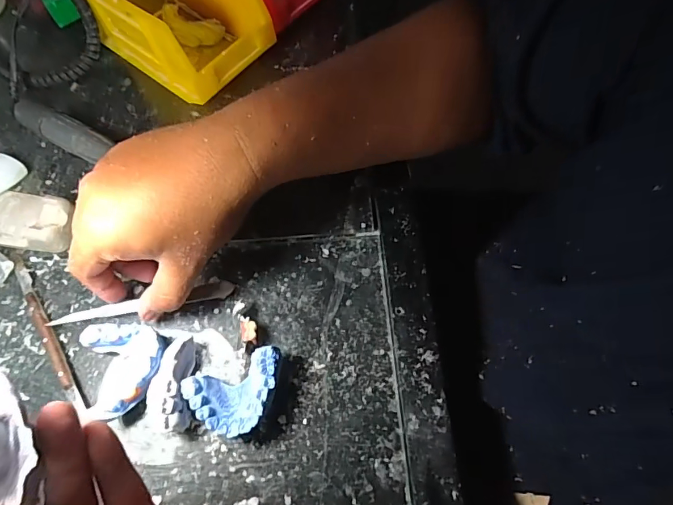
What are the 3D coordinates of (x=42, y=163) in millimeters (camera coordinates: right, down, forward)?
(-270, -82, 414)

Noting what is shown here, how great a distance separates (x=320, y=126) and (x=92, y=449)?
8.69 inches

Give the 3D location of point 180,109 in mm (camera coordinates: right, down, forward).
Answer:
(-150, -137, 433)

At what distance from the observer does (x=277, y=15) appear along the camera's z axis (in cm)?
43.0

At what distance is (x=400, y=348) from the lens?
328mm

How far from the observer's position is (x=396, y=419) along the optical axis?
1.009ft

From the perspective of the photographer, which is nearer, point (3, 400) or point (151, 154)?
point (3, 400)

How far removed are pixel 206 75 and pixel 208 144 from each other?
0.483ft

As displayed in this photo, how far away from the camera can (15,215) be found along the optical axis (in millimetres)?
380

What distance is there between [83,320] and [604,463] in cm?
36.3

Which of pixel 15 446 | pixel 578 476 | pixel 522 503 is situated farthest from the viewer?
pixel 522 503

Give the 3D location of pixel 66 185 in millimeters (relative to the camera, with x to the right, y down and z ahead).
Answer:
(-241, -60, 402)

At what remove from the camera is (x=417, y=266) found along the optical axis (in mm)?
354

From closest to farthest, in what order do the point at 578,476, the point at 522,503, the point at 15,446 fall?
the point at 15,446
the point at 578,476
the point at 522,503

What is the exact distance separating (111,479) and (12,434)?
0.163 ft

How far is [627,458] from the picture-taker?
0.24 metres

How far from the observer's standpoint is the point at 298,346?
0.33m

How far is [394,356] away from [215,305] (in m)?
0.14

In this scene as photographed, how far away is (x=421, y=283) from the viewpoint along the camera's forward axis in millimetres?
348

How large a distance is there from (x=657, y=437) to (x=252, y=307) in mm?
261

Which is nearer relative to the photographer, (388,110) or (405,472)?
(405,472)

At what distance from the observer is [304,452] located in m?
0.30

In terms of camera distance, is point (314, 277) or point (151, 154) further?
point (314, 277)
